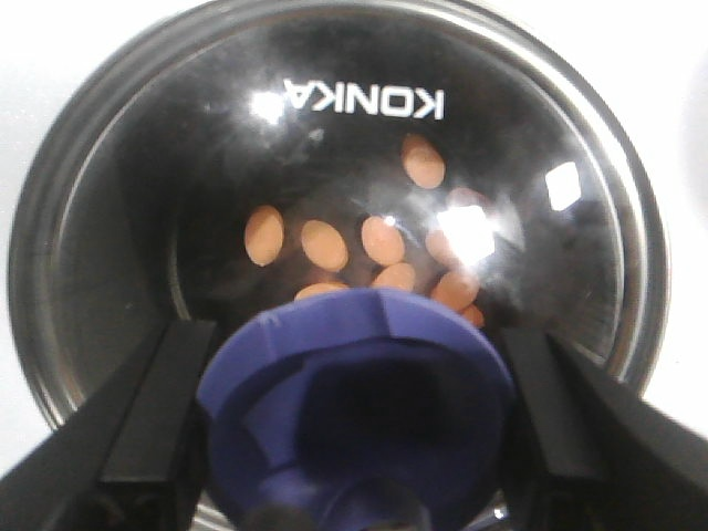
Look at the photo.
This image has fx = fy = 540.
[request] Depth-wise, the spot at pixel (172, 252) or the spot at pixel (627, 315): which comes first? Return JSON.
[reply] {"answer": "spot at pixel (627, 315)"}
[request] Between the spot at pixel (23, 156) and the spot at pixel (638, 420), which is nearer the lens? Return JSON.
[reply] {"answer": "spot at pixel (638, 420)"}
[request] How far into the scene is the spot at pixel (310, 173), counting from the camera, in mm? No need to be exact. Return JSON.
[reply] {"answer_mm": 246}
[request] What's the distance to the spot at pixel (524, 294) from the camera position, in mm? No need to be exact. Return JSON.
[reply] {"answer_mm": 226}
